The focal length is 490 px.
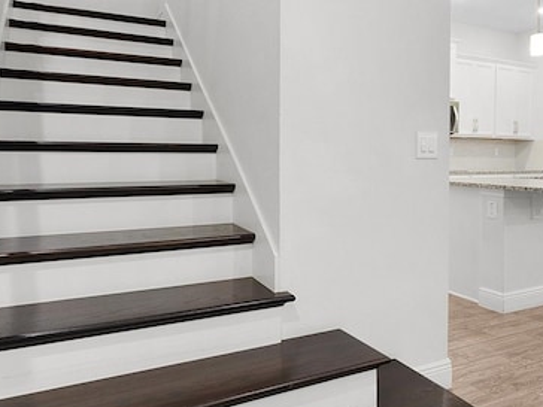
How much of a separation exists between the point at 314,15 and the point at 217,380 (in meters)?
1.38

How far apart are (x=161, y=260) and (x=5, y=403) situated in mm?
660

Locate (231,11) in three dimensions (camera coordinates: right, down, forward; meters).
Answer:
(-0.19, -0.95, 2.35)

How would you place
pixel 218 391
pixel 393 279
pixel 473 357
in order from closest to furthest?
pixel 218 391 → pixel 393 279 → pixel 473 357

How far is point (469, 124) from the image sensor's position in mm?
6611

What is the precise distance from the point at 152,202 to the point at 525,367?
86.3 inches

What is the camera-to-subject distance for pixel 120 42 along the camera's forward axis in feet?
10.8

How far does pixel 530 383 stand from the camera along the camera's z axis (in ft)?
8.30

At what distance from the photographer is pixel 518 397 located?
7.85 ft

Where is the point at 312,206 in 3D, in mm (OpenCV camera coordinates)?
(166, 9, 1963)

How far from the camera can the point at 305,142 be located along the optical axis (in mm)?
1926

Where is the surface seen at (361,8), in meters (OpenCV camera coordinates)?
(0.38, -0.82, 1.98)

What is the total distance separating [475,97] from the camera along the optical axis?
21.8ft

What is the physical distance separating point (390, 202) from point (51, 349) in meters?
1.40

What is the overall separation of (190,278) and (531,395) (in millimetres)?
1768

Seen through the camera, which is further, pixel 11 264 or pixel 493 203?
pixel 493 203

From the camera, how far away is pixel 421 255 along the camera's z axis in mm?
2219

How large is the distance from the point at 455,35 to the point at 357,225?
6.42m

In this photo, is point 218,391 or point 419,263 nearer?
point 218,391

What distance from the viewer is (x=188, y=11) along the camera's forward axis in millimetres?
3198

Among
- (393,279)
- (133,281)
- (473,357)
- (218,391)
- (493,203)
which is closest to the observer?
(218,391)

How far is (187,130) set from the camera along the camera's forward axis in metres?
2.75

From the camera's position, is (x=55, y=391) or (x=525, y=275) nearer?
(x=55, y=391)
